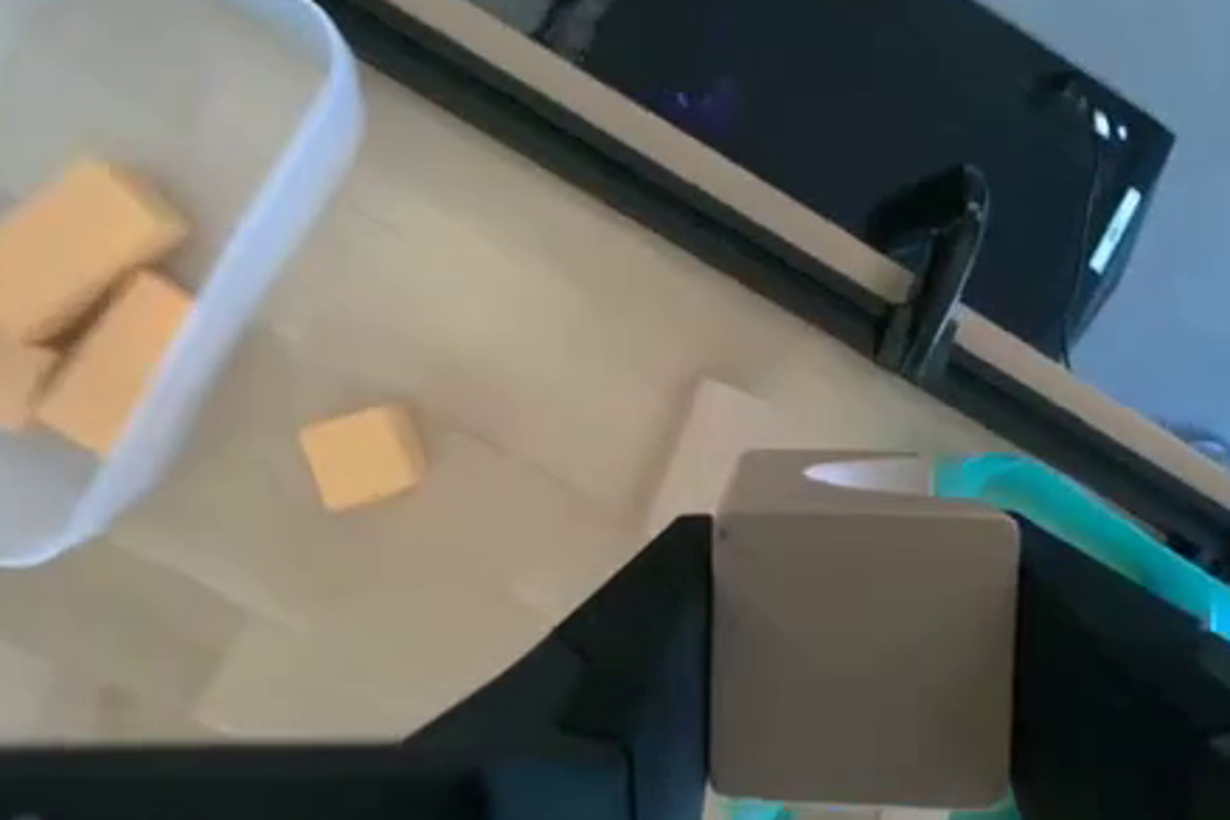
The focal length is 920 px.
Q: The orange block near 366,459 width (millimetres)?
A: About 36 millimetres
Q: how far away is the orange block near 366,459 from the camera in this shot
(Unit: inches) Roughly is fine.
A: About 12 inches
